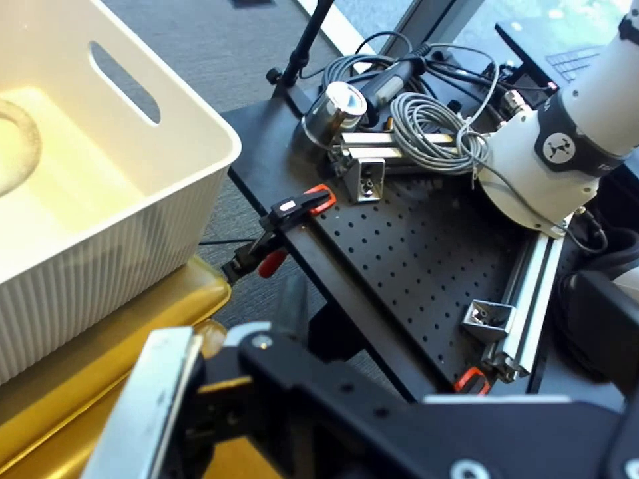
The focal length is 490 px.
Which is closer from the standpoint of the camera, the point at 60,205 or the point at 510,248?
the point at 60,205

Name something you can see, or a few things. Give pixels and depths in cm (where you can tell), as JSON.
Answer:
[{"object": "clamp", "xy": [291, 207], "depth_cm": 50.9}, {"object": "grey coiled cable", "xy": [411, 136]}]

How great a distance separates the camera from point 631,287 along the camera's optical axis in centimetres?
62.9

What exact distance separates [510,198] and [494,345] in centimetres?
21.0

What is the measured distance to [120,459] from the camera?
8.1cm

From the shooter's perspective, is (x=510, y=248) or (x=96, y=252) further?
(x=510, y=248)

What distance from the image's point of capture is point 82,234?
29.8 centimetres

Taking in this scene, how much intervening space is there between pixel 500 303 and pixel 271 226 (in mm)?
317

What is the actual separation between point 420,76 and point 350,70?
0.114 m

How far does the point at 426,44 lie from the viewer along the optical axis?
0.800 metres

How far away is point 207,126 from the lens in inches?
15.63

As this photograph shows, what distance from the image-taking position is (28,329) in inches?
13.31

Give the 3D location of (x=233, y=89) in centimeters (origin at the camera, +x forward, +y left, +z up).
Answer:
(186.2, 32.1, 56.4)

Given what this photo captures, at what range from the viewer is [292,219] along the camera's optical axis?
540 mm

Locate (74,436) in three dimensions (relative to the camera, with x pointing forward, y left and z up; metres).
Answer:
(0.395, 0.190, -0.153)

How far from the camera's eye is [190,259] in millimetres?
499

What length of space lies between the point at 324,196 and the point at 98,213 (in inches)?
9.06

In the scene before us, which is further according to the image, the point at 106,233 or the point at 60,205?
the point at 60,205
